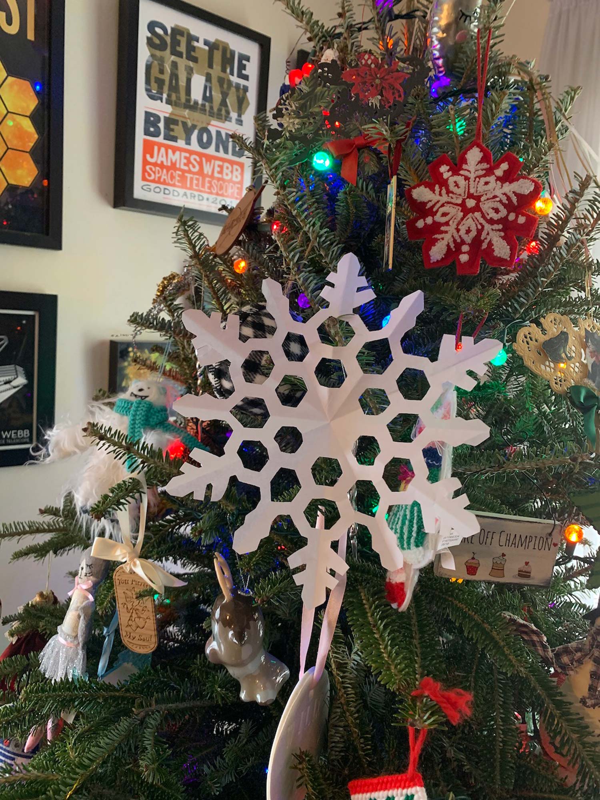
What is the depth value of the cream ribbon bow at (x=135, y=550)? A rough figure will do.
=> 55 centimeters
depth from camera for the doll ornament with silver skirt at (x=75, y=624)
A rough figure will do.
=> 59 centimeters
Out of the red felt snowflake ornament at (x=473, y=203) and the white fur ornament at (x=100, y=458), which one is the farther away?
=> The white fur ornament
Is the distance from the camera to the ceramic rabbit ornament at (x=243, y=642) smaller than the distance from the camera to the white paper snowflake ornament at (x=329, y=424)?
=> No
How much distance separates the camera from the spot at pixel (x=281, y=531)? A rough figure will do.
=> 52 centimeters
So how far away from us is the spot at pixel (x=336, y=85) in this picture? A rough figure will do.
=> 53 centimeters
